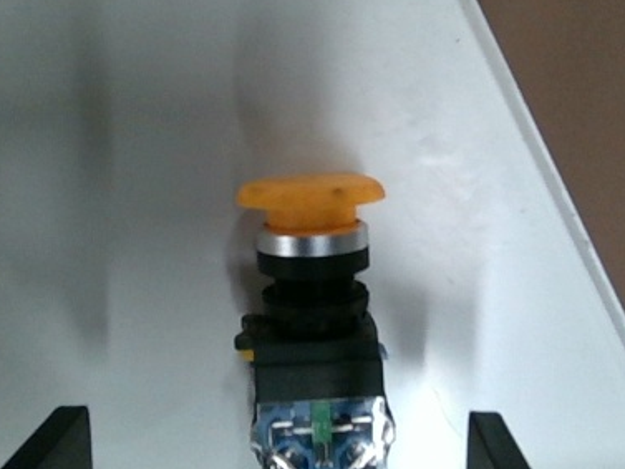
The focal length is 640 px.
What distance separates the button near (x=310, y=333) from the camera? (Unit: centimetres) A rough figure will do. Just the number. 17
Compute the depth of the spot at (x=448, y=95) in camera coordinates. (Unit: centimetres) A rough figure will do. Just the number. 18
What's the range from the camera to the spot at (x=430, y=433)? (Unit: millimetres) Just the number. 185
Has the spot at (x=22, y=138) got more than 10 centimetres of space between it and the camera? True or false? true
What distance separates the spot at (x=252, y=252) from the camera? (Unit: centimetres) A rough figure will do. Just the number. 18
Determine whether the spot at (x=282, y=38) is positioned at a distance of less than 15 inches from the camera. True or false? true
